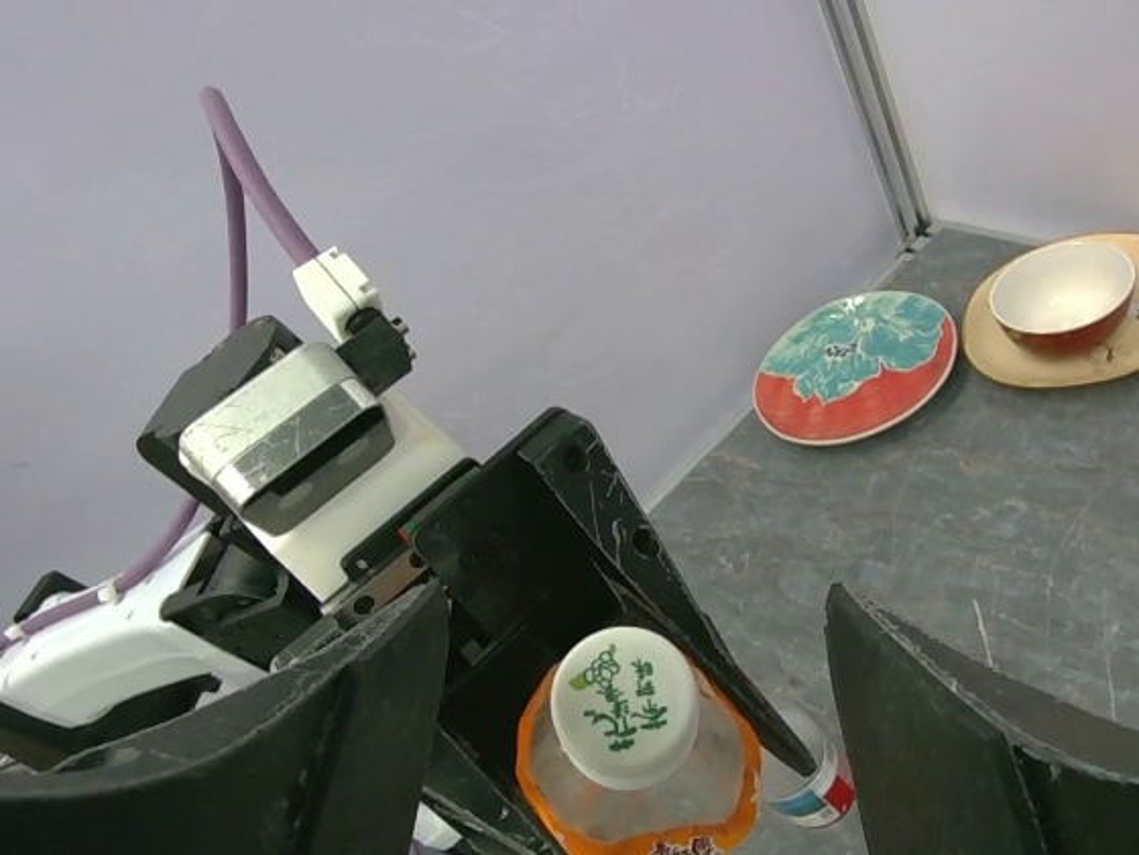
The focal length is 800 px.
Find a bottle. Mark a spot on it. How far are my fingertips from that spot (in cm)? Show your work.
Where the fingertips would meet: at (636, 601), depth ≈ 14.9 cm
Bottle: at (635, 758), depth ≈ 15.6 cm
Forward = object depth − fingertip depth = 15.6 − 14.9 = 0.7 cm
Right of the fingertips ≈ 0.0 cm
Down from the fingertips ≈ 3.2 cm
Distance = √(forward² + right² + down²) = √(0.7² + 0.0² + 3.2²) = 3.3 cm
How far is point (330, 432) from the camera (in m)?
0.19
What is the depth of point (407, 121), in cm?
66.1
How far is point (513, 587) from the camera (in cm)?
24.7
